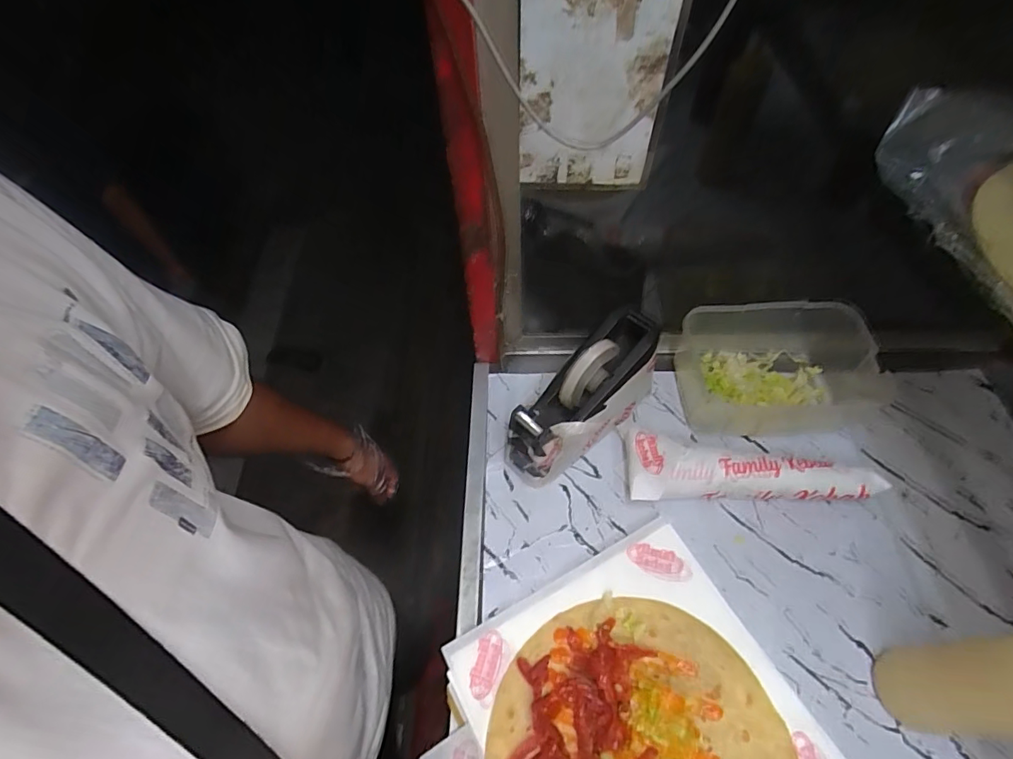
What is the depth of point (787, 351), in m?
0.51
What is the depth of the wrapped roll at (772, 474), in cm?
50.6
